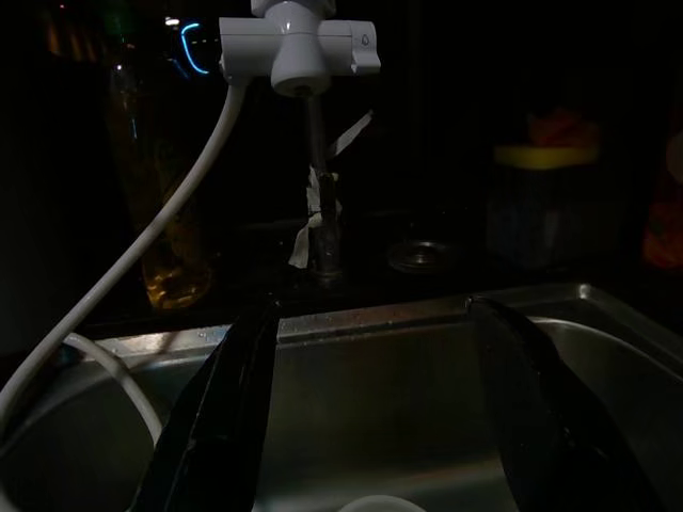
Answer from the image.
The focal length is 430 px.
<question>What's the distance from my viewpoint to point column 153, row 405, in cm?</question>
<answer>37.2</answer>
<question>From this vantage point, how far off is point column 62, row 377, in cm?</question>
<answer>37.0</answer>
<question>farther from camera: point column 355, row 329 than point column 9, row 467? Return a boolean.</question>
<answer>True</answer>
